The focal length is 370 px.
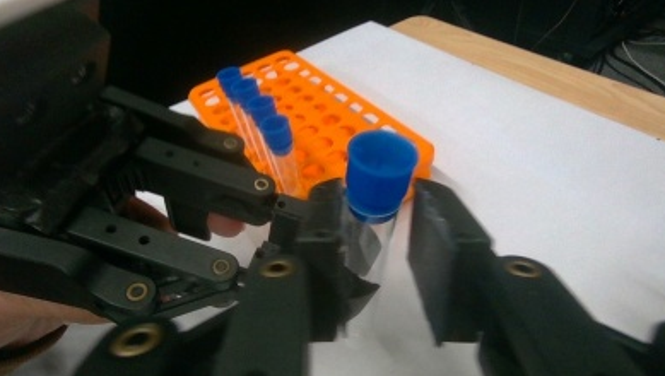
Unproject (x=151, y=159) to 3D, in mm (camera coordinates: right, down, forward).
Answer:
(-62, -10, 129)

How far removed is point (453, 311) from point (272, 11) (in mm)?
1124

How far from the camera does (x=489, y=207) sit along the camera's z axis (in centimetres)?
28.3

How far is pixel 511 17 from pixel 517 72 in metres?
1.106

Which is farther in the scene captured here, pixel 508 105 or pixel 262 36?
pixel 262 36

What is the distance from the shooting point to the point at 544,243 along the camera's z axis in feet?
0.830

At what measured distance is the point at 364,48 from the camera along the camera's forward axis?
50.1cm

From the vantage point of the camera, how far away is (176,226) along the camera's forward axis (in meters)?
0.165

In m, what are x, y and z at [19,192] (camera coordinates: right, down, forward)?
(-0.087, 0.001, 0.105)

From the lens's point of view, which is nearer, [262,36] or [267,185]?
[267,185]

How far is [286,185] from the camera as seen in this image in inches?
8.99

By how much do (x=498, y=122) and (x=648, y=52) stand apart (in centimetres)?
169.0

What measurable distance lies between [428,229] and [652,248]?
0.245m

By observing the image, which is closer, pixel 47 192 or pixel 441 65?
pixel 47 192

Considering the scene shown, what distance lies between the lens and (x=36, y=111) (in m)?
0.109

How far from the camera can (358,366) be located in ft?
0.711

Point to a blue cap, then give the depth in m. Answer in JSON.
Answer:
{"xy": [382, 176], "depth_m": 0.072}

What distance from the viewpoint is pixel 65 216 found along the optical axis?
0.108m
